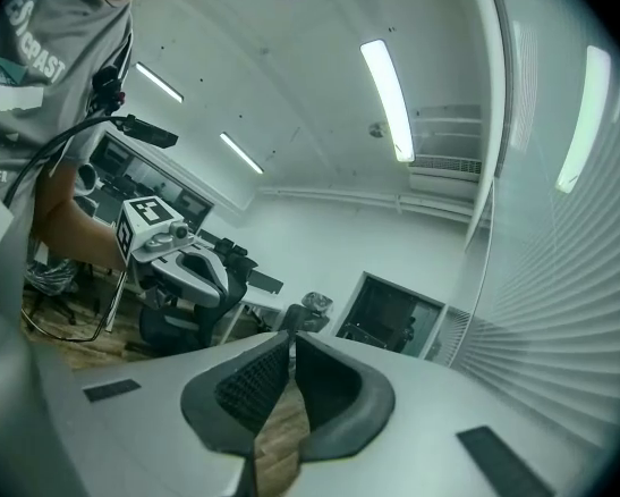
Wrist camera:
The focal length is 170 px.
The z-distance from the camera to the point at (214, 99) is 2.66 m.
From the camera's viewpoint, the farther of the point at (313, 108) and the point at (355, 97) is the point at (313, 108).
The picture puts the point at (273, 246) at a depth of 4.19 m.
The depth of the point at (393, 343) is 2.25 m.
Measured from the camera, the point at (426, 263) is 2.26 m away.
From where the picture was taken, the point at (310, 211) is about 4.02 m away.
